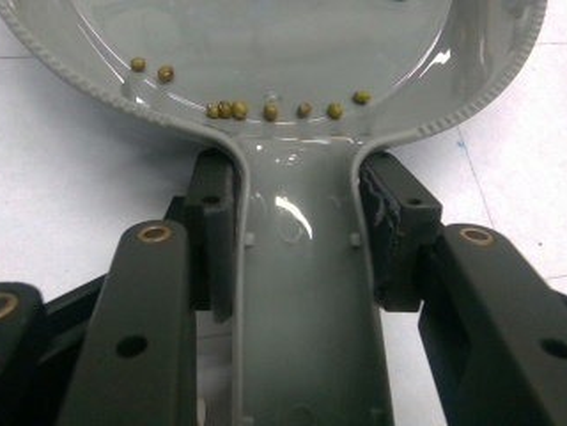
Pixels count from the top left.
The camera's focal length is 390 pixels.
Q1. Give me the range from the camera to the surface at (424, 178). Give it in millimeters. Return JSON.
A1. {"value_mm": 128}

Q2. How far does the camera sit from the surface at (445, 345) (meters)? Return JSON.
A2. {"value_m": 0.070}

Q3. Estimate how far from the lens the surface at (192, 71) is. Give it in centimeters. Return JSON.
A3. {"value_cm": 11.3}

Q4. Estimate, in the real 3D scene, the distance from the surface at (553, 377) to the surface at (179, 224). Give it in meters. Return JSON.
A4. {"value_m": 0.061}

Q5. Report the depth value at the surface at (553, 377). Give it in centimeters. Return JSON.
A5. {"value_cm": 4.6}

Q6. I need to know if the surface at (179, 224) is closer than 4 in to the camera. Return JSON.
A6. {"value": true}

